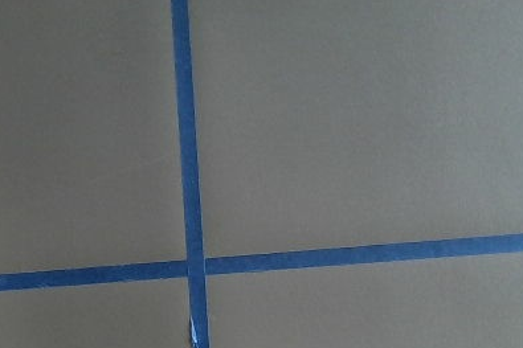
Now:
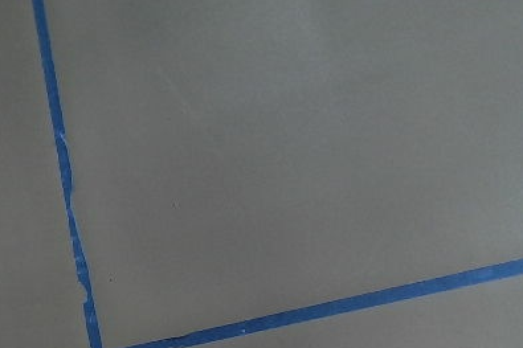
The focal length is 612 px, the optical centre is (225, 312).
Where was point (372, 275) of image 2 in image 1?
out of view
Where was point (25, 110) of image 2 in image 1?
out of view
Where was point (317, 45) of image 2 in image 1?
out of view
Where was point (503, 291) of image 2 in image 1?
[13, 304]
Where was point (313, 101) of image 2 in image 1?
out of view
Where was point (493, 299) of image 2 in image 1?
[1, 311]
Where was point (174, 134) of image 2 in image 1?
out of view
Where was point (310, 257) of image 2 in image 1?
out of view
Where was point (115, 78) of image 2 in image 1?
out of view
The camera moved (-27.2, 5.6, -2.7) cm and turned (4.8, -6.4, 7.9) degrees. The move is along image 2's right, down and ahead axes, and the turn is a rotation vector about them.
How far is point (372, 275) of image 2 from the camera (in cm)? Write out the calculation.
Same point in image 1: out of view, so can't triangulate
Depth ~ 43.0 cm
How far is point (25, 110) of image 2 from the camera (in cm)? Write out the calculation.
Same point in image 1: out of view, so can't triangulate
Depth ~ 49.6 cm
